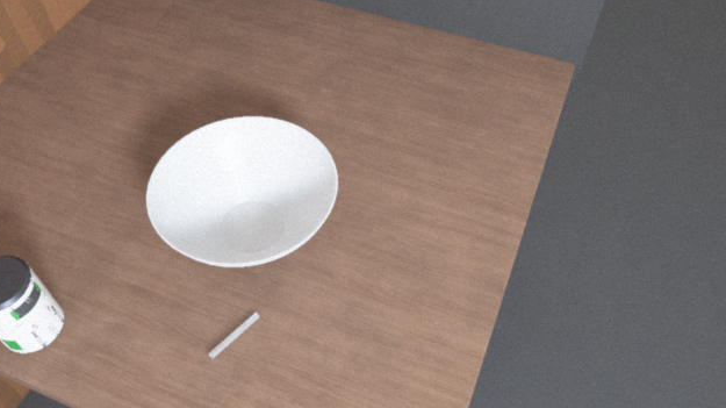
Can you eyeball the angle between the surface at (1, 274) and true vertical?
90 deg
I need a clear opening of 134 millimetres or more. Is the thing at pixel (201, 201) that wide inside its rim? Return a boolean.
true
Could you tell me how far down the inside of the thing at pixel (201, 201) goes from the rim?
91 millimetres
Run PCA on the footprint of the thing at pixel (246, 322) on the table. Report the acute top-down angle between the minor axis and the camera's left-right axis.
42 deg
